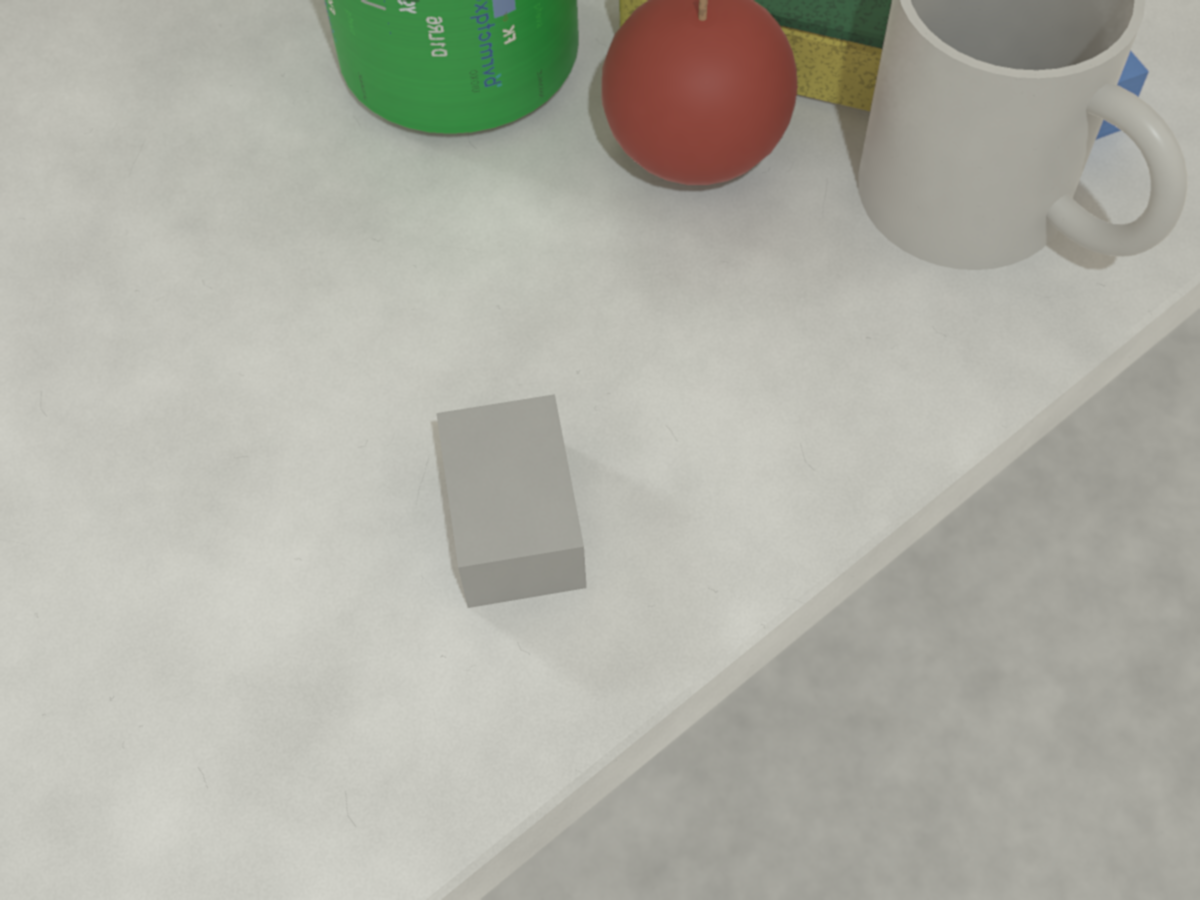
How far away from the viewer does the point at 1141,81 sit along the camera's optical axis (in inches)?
19.38

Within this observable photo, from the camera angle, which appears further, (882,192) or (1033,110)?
(882,192)

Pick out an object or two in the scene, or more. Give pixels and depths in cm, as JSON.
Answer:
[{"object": "mug", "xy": [1007, 132], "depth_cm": 42.8}]

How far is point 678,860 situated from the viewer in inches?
46.81

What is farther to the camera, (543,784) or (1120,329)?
(1120,329)

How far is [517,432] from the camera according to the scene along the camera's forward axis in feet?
1.391

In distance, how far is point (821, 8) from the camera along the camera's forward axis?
1.622 feet

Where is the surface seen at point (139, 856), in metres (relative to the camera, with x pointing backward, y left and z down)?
(-0.391, 0.122, 0.108)

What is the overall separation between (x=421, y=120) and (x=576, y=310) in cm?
9.1

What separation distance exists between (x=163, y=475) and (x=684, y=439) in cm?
15.9

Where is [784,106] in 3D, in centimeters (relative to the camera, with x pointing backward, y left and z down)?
(-47.2, -5.9, -11.0)

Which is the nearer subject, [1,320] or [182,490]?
[182,490]

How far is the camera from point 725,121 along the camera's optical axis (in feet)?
1.511

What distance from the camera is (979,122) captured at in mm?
427

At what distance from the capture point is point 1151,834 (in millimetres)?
1192

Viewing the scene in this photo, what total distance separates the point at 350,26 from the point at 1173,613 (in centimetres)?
103.4

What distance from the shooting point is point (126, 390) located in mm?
466

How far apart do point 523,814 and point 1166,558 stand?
1.062m
